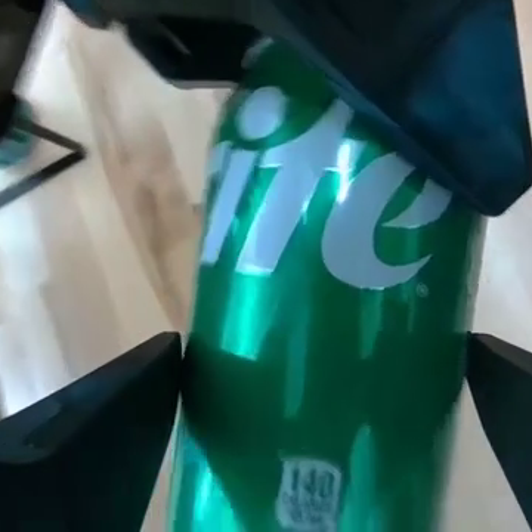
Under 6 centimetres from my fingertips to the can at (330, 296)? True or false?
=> True.
